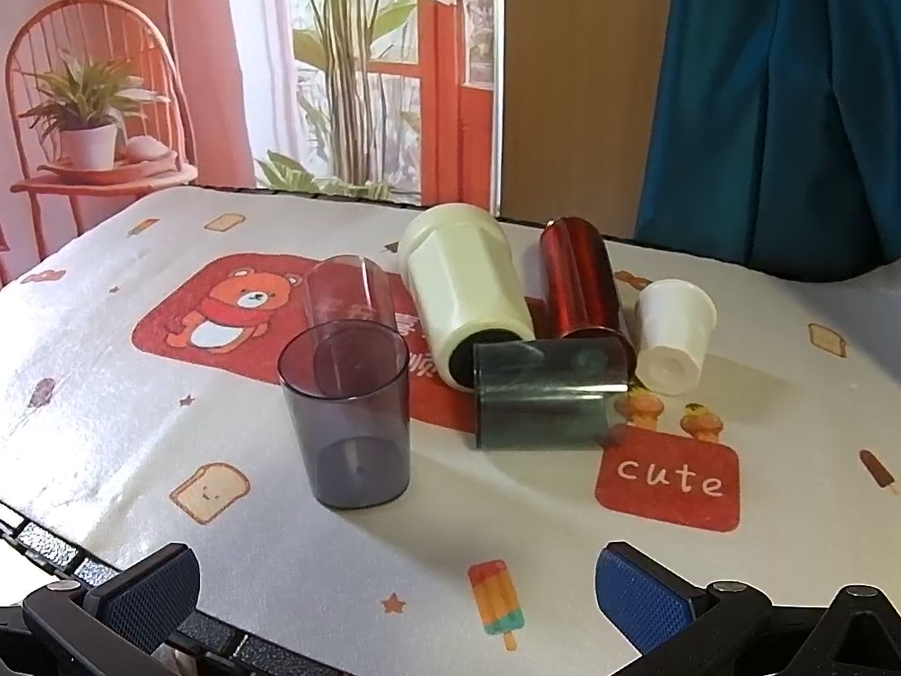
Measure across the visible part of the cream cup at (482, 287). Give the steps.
Real span: about 8.2 cm
Edge pixels: (416, 312), (519, 274)
Apparent span = sqrt((519 - 416)^2 + (312 - 274)^2) = 110 px
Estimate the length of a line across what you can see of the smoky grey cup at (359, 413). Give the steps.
Real span: about 6.5 cm
Edge pixels: (293, 422), (408, 407)
Apparent span = sqrt((408 - 293)^2 + (422 - 407)^2) = 116 px
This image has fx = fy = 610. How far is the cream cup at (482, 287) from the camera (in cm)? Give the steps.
Distance from the camera = focal length * real span / apparent span = 610 * 8.2 / 110 = 45.5 cm
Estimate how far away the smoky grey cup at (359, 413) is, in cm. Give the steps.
Distance from the camera = focal length * real span / apparent span = 610 * 6.5 / 116 = 34.2 cm
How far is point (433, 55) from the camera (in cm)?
71.2
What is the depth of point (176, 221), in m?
0.700
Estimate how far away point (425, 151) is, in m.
0.804
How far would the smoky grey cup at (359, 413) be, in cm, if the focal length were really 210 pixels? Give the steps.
Distance from the camera = focal length * real span / apparent span = 210 * 6.5 / 116 = 11.8 cm
